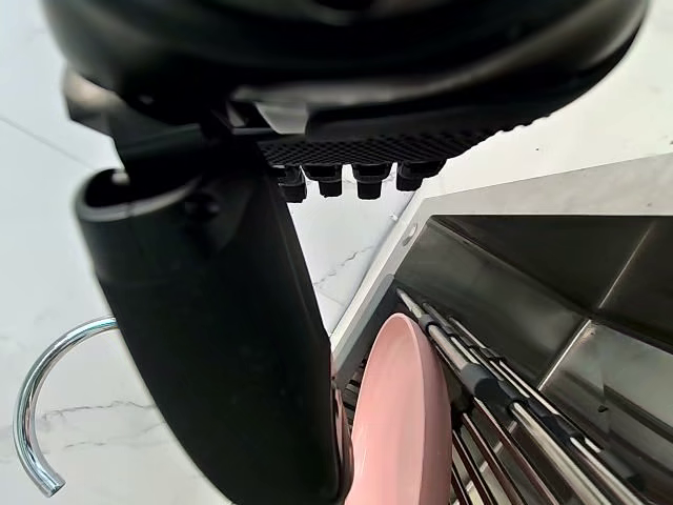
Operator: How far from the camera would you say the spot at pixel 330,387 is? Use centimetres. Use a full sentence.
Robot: From where the picture was taken, the spot at pixel 330,387 is about 7.6 centimeters away.
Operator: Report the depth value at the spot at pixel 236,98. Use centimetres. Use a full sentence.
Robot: The depth of the spot at pixel 236,98 is 5.2 centimeters.
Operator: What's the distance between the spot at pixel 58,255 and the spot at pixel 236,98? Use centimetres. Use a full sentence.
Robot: From the spot at pixel 58,255 to the spot at pixel 236,98 it is 58.0 centimeters.
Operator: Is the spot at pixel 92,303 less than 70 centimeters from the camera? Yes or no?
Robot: Yes
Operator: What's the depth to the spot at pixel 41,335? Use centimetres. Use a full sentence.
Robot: The spot at pixel 41,335 is at a depth of 48.2 centimeters.
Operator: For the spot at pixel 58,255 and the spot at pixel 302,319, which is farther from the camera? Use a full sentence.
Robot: Ranking the spot at pixel 58,255 and the spot at pixel 302,319 by depth, the farther comes out as the spot at pixel 58,255.
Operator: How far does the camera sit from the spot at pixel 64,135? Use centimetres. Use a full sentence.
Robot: Measured from the camera, the spot at pixel 64,135 is 45.1 centimeters away.
